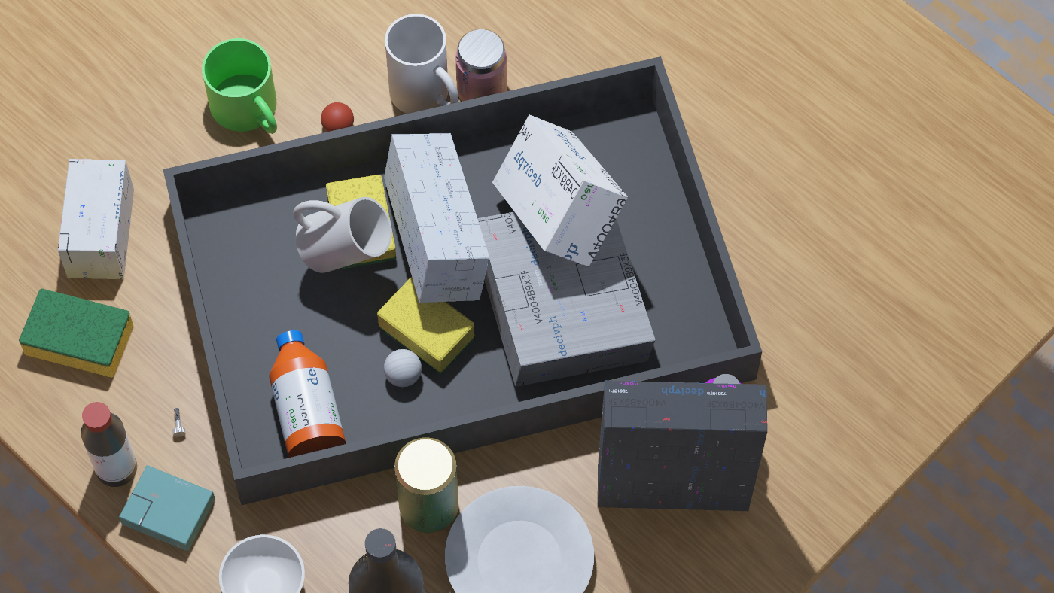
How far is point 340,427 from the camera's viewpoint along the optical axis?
2681mm

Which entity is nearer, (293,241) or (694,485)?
(694,485)

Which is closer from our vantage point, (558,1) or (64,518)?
(558,1)

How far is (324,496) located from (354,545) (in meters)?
0.07

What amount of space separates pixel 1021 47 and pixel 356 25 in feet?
4.69

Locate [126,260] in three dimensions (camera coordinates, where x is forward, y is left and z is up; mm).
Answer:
(2824, 468, 42)

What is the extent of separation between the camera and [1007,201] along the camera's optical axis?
286.5cm

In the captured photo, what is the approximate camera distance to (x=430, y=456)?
2583mm

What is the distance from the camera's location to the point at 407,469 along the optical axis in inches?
101.43

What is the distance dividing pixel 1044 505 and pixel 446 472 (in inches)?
53.12

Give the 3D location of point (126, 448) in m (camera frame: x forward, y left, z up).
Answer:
(2.640, 0.437, -0.166)

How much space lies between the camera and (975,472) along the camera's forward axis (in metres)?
3.63

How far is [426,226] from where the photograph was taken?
8.872ft

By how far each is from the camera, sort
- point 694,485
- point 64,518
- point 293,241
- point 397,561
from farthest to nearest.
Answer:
point 64,518
point 293,241
point 694,485
point 397,561

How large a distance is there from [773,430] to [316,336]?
0.53 m

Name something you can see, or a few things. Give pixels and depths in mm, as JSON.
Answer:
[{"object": "box", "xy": [95, 219], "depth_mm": 2767}, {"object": "sponge", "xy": [76, 332], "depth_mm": 2741}]

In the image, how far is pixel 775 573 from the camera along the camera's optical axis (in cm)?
265.6

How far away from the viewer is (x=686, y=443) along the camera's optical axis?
2520 millimetres
